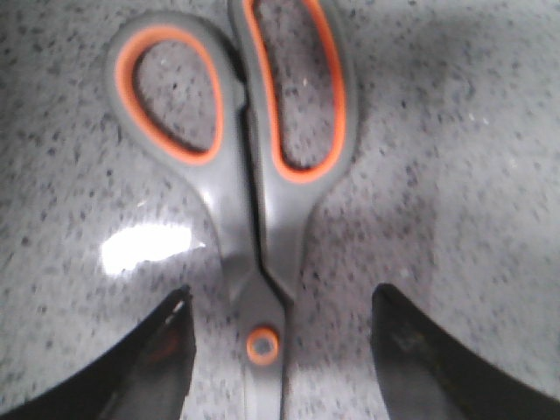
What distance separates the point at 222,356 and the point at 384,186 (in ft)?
0.271

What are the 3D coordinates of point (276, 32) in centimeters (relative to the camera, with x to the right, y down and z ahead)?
(-0.2, -5.6, 14.4)

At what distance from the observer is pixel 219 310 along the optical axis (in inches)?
5.94

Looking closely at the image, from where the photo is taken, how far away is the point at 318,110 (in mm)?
146

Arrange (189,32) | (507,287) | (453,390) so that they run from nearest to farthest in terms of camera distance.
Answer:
(453,390)
(189,32)
(507,287)

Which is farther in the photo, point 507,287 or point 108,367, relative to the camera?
point 507,287

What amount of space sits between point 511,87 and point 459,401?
0.396 feet

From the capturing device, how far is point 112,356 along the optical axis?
81 millimetres

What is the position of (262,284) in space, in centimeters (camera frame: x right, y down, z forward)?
(-0.7, 2.8, 14.2)

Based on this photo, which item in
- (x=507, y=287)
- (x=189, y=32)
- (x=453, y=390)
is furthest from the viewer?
(x=507, y=287)

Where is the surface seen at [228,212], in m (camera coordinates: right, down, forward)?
(-0.018, 0.004, 0.138)

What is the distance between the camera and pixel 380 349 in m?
0.106

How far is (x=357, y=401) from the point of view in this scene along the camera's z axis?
0.506 ft

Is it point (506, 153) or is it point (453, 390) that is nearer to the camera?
point (453, 390)

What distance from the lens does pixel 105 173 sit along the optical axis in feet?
0.480

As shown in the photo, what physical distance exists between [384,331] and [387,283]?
0.170 feet

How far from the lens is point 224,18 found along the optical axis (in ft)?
0.467

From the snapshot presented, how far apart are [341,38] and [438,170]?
2.20 inches

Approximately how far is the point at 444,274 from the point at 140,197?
110mm

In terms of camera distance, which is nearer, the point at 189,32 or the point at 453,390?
the point at 453,390

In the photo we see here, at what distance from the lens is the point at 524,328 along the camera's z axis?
154 mm

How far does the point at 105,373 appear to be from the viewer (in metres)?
0.075

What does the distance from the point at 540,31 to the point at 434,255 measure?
0.085 meters
